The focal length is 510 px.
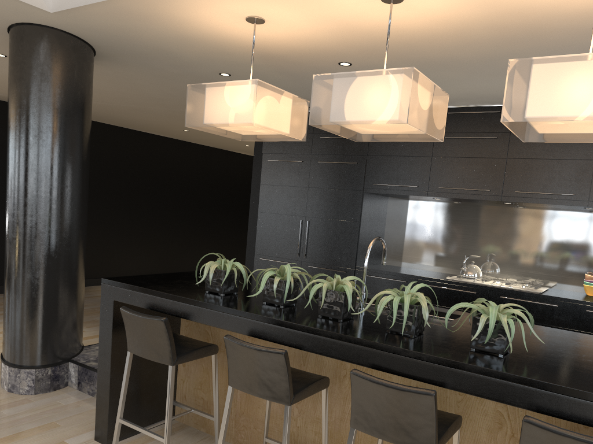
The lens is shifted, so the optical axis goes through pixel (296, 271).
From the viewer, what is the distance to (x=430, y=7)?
2.74 meters

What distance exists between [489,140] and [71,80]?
3.66m

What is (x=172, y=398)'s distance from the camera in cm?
285

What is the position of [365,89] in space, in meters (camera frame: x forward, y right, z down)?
(2.48, 0.33, -0.88)

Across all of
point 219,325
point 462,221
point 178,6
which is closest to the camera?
point 219,325

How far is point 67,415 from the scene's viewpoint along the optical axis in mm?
3637

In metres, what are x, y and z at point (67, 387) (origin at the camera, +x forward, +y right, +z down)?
(4.17, -1.87, 0.95)

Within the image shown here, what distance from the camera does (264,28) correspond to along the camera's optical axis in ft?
10.8

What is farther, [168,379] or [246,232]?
[246,232]

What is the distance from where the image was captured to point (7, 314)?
12.9 ft

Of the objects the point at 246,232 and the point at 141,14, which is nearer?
the point at 141,14

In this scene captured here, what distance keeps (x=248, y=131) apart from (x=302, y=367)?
5.06 ft

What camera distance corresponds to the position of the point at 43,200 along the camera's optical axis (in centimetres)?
380

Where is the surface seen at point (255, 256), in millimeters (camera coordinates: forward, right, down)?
(6430, -514, -176)

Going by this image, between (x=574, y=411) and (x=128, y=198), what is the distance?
8475 mm

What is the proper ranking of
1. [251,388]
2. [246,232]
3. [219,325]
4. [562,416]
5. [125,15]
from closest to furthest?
[562,416], [251,388], [219,325], [125,15], [246,232]

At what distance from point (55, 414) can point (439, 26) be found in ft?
11.8

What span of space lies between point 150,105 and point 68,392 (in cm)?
389

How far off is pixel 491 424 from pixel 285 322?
44.5 inches

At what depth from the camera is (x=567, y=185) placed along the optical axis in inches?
177

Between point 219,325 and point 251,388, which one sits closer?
point 251,388

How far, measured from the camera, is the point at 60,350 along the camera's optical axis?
407 cm

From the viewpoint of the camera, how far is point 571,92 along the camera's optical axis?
200 cm
